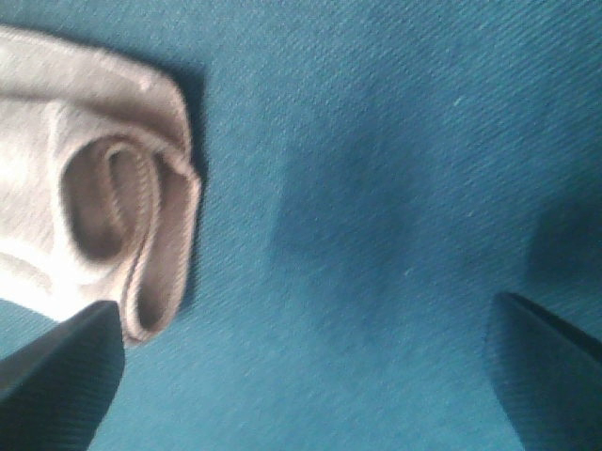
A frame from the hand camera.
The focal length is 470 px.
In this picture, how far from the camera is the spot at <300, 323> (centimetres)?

Approximately 16.9 centimetres

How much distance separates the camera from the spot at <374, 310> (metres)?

Approximately 0.158 metres

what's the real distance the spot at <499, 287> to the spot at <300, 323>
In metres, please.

Approximately 0.068 metres

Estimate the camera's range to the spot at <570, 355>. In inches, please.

Approximately 3.5 inches

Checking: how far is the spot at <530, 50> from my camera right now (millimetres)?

Approximately 128 millimetres

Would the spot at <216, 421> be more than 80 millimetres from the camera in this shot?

Yes

